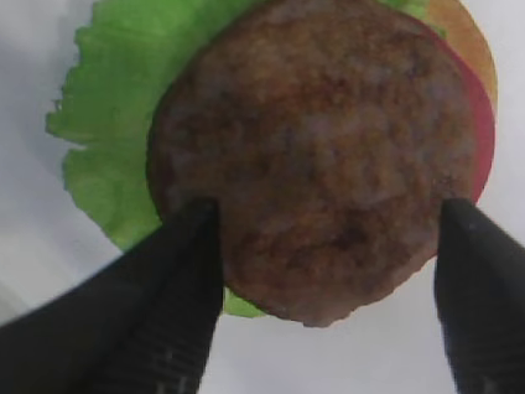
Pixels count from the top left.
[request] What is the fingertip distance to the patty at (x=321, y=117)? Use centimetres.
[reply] 5
